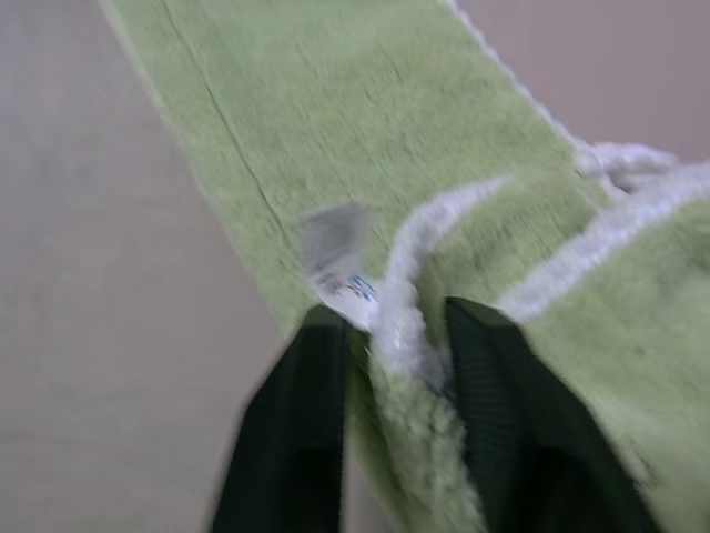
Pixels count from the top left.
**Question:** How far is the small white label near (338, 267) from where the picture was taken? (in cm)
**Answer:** It's 10.9 centimeters away.

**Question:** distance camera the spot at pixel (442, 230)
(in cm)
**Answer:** Depth: 10.9 centimeters.

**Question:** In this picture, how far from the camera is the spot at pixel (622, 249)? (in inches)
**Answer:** The camera is 4.1 inches from the spot at pixel (622, 249).

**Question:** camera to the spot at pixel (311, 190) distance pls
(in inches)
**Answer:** Roughly 4.8 inches from the viewpoint.

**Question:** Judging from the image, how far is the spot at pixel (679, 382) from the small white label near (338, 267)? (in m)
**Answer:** 0.081 meters or so.

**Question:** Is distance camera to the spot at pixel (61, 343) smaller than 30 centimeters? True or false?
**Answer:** True.

